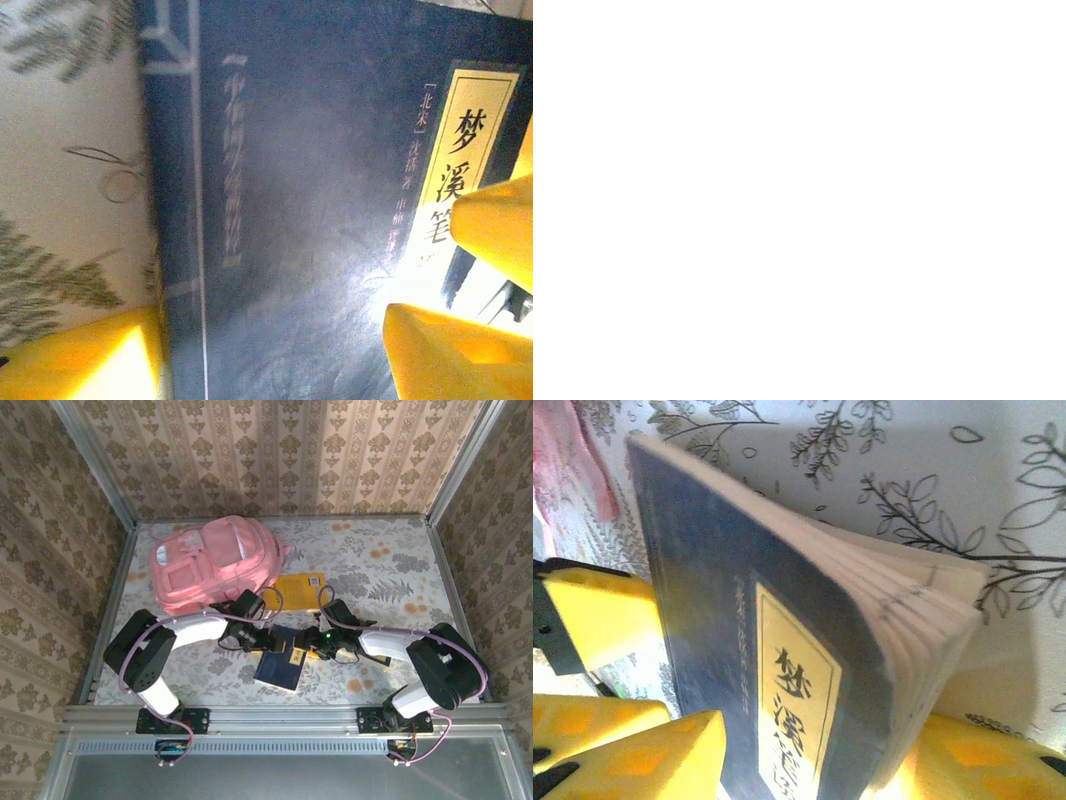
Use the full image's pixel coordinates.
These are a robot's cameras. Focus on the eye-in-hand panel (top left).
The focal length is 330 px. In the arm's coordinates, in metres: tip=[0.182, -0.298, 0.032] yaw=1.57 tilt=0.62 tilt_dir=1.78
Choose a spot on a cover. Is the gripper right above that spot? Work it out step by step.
Cover: pixel (316, 165)
Spot straight below the gripper: (265, 310)
Offset right in the picture ≈ 0.014 m
Offset up in the picture ≈ 0.043 m
Picture right, in the arm's axes = (cos(yaw), sin(yaw)) = (cos(1.57), sin(1.57)) = (0.001, 1.000)
Picture up, in the arm's axes = (-sin(yaw), cos(yaw)) = (-1.000, 0.001)
Move = offset right · picture right + offset up · picture up = 0.014 · (0.001, 1.000) + 0.043 · (-1.000, 0.001) = (-0.043, 0.014) m
Goal = tip + move = (0.182, -0.298) + (-0.043, 0.014) = (0.139, -0.284) m
Distance to move = √((-0.043)² + 0.014²) = 0.045 m
Lined up (within 0.02 m)? 0.045 ≥ 0.02, so no
